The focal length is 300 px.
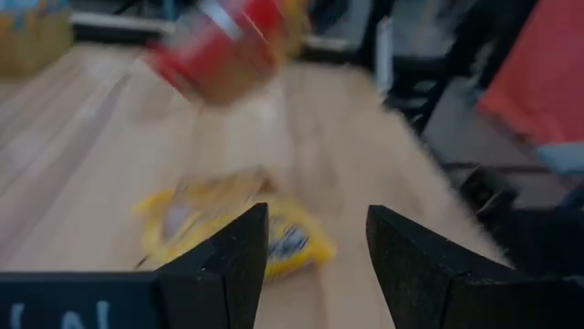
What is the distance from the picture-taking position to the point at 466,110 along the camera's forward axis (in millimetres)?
2899

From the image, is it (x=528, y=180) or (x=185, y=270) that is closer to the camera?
(x=185, y=270)

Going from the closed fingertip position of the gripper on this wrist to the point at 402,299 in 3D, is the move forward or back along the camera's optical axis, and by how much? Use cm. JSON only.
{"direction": "back", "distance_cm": 3.2}

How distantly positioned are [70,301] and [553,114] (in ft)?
10.912

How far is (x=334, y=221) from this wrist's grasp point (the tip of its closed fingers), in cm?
21.6

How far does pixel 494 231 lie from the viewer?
12.51 inches

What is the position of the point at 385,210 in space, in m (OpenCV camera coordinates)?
(0.030, 0.014, 0.097)

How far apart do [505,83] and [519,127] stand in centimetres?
48.1

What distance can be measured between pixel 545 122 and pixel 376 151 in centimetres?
296.8

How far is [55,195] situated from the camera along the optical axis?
0.953 ft

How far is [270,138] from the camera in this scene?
42.1 cm

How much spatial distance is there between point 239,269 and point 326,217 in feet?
0.850

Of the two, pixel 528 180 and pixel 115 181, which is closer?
pixel 115 181

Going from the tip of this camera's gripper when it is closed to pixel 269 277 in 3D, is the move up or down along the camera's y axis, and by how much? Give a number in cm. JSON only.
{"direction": "down", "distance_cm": 7.4}

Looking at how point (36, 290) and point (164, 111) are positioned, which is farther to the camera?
point (164, 111)

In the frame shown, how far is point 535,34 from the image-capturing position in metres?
2.589

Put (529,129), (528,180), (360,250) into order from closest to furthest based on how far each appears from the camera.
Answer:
(360,250) < (528,180) < (529,129)

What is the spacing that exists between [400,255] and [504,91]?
3603 mm

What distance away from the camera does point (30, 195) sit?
286 mm

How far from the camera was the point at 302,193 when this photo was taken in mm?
346

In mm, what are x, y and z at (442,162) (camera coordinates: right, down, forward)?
(222, -9, 441)

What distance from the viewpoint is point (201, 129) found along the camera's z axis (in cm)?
41.3

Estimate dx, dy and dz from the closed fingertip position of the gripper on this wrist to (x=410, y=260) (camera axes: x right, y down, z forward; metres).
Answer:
(0.019, 0.004, -0.036)

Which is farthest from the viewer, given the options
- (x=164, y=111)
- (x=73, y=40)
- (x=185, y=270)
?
(x=73, y=40)

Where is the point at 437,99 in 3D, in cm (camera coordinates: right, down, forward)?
(36.8, -17.6, 75.5)

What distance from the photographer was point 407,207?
1.161 feet

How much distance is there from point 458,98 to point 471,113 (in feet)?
1.140
